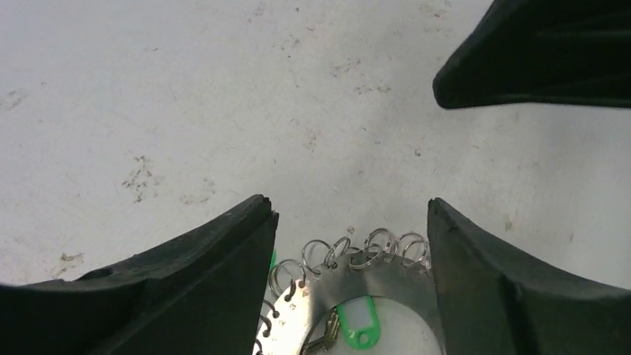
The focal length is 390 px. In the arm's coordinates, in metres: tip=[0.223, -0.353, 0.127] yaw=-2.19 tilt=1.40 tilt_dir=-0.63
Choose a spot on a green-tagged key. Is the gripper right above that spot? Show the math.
Green-tagged key: at (359, 320)
Where the gripper would land: (352, 274)
Offset right in the picture ≈ 0.005 m
Offset up in the picture ≈ -0.027 m
Picture right, in the arm's axes = (cos(yaw), sin(yaw)) = (cos(-2.19), sin(-2.19)) = (-0.580, -0.814)
Picture up, in the arm's axes = (-sin(yaw), cos(yaw)) = (0.814, -0.580)
Move = offset right · picture right + offset up · picture up = 0.005 · (-0.580, -0.814) + (-0.027) · (0.814, -0.580) = (-0.025, 0.012) m
New position = tip + move = (0.223, -0.353) + (-0.025, 0.012) = (0.198, -0.341) m
Distance to move = √((-0.025)² + 0.012²) = 0.028 m
Lined up (within 0.02 m)? 0.028 ≥ 0.02, so no
